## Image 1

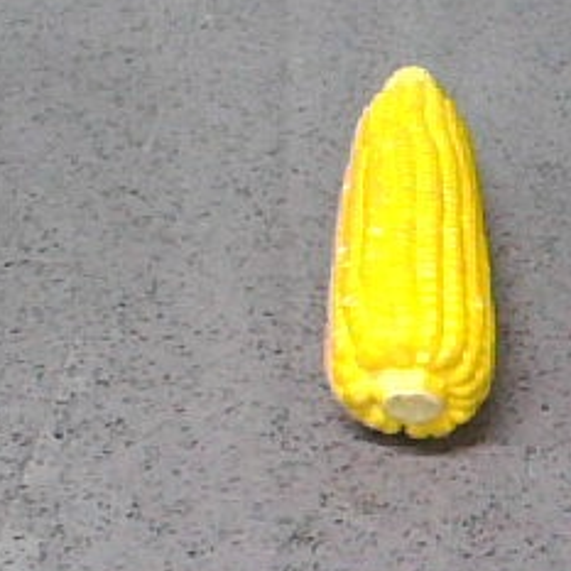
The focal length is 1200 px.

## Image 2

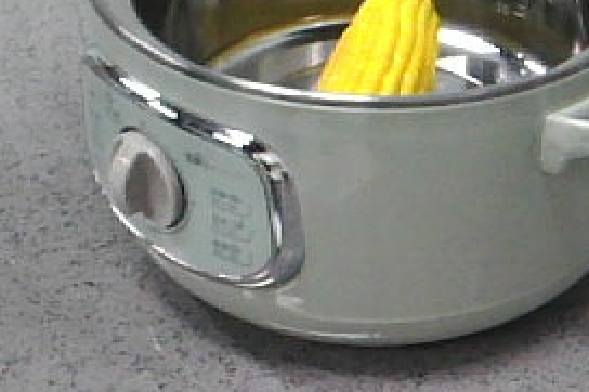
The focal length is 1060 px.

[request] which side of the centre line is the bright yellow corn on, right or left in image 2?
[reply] right
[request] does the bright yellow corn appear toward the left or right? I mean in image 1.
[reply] right
